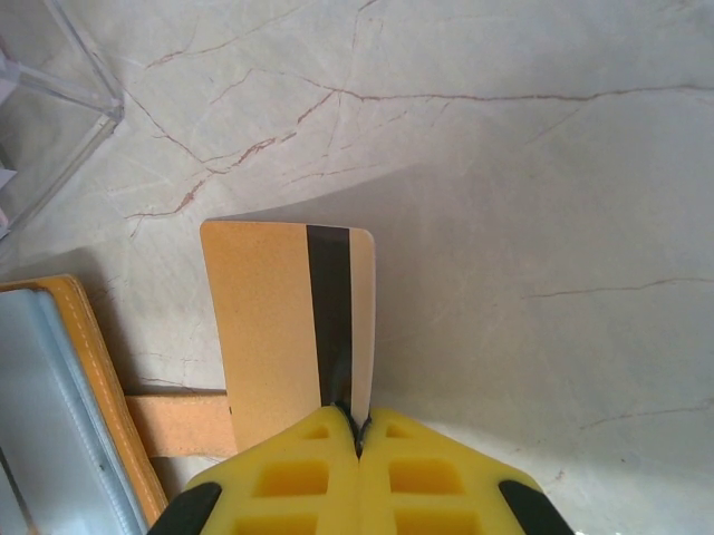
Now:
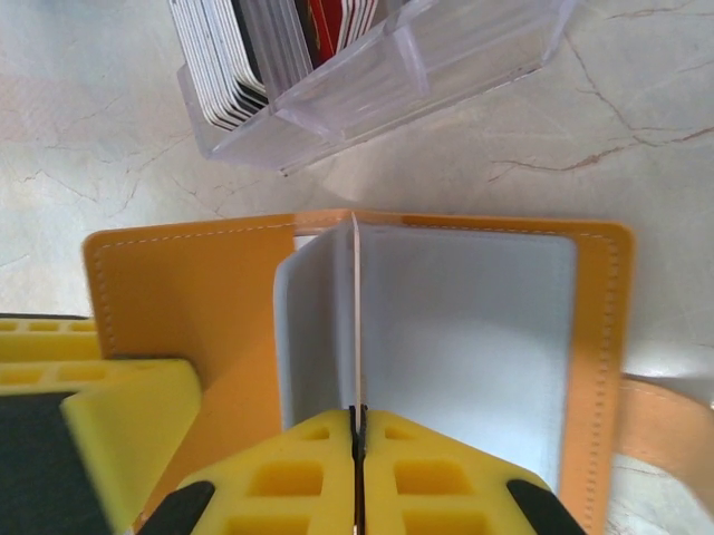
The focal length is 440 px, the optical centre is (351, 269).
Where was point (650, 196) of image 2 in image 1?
[240, 219]
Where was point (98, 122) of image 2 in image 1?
out of view
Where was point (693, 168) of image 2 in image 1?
[256, 186]
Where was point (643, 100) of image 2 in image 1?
[199, 134]
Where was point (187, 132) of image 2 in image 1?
out of view
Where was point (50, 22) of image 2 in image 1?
out of view
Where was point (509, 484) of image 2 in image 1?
on the gripper
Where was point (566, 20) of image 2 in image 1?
[120, 76]
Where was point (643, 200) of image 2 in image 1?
[237, 224]
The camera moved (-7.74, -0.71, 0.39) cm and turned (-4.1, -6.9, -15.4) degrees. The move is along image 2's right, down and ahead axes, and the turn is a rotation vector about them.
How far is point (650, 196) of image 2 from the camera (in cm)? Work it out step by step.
In image 1: (240, 219)
Lens distortion: small
With the camera's turn undone = (240, 219) rotated by (4.1, 6.9, 15.4) degrees = (314, 168)
Shift in x = 314 - 650 = -336 px
Pixels from centre = 314 - 351 = -37 px
Depth = (focal length × move right - pixels from centre × move ahead) / shift = (440 × (-7.74) - (-37) × 0.39) / (-336) = (-3405.6 - (-14.43)) / (-336) = -3391.17 / (-336) = 10.1 cm
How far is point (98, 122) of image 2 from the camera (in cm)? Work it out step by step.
In image 1: out of view, so can't triangulate
Depth ≈ 21.6 cm
